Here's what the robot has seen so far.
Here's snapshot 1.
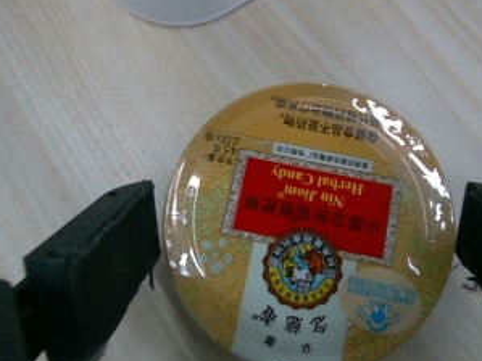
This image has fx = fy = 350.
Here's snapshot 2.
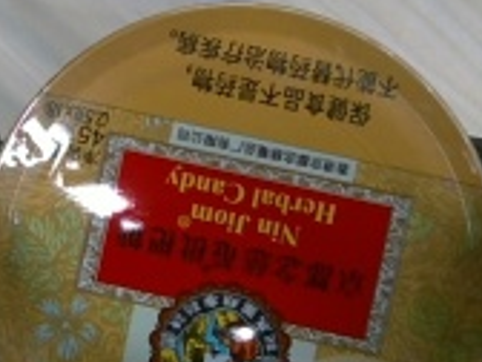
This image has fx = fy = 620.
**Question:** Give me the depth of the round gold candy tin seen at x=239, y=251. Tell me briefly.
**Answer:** Somewhere near 74 millimeters.

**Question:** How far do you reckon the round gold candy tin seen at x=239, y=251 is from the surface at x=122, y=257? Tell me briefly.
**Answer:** Just about 14 millimeters.

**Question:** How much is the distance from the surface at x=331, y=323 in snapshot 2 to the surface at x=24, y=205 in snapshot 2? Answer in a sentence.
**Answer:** I get 39 millimeters.

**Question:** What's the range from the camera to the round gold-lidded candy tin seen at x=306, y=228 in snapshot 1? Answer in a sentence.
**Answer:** I'd estimate 84 millimeters.

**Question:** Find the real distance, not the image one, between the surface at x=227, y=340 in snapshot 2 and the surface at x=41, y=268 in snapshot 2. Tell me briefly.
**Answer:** Roughly 24 millimeters.

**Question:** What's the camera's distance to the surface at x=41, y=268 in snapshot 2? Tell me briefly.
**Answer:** 74 millimeters.

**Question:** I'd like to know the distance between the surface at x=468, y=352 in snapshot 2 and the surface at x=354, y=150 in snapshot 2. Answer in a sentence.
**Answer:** I'd say 27 millimeters.

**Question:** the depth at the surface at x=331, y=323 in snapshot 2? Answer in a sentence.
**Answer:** The surface at x=331, y=323 in snapshot 2 sits about 75 millimeters away.

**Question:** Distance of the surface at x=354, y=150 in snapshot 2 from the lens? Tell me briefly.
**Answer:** 74 millimeters, roughly.

